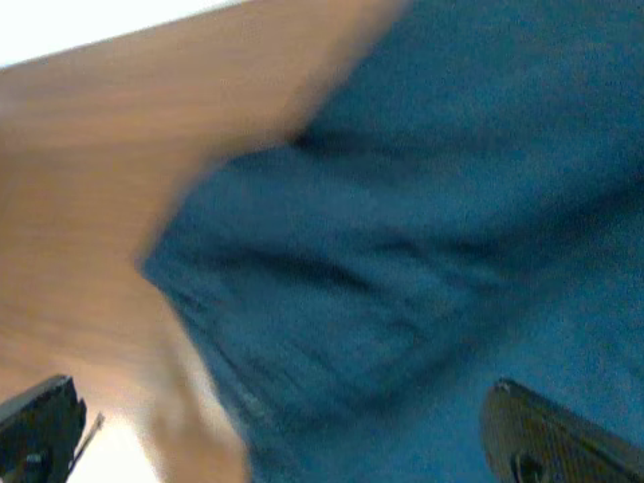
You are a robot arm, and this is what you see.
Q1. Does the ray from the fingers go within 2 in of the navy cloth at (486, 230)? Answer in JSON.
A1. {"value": false}

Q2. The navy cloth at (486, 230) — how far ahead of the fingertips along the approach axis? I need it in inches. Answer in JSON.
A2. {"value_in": 7.6}

